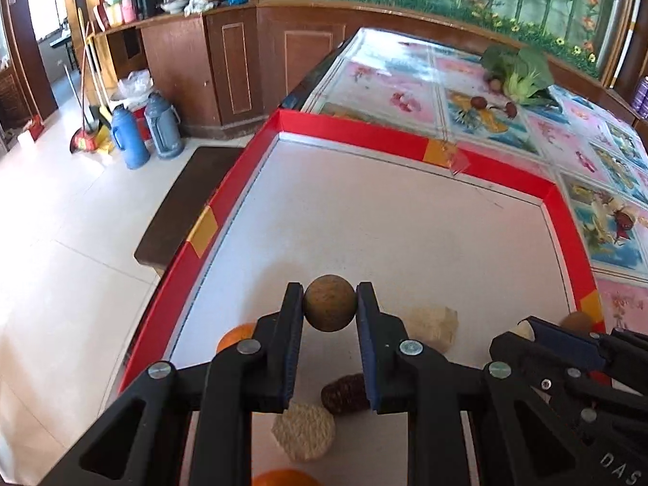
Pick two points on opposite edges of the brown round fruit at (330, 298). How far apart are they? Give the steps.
Physical size ~ 2.4 cm
Edges: (330, 274), (330, 332)
Apparent size = 332 - 274 = 58 px
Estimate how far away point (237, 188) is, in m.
0.184
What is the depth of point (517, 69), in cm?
35.1
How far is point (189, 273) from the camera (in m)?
0.140
